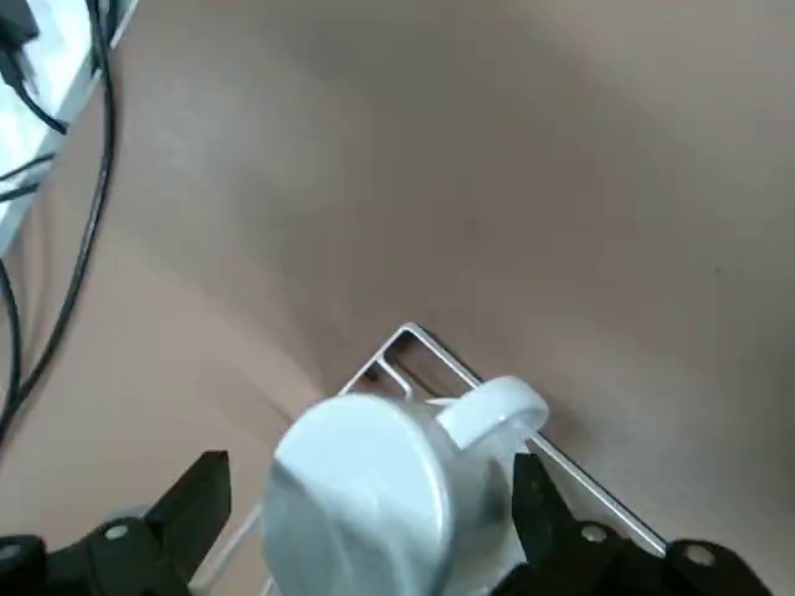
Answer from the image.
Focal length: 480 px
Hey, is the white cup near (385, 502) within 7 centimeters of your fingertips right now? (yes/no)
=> Yes.
